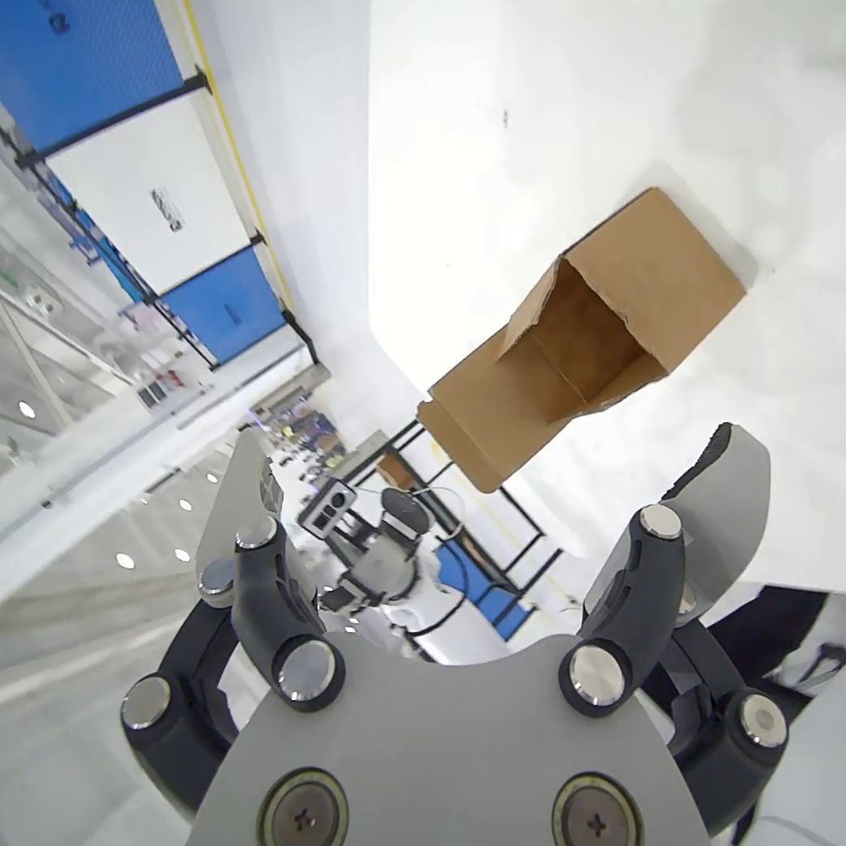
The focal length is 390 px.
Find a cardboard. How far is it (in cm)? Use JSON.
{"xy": [624, 303], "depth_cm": 19.6}
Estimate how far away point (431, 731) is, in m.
0.05
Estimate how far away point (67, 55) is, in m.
1.60
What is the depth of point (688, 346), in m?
0.20
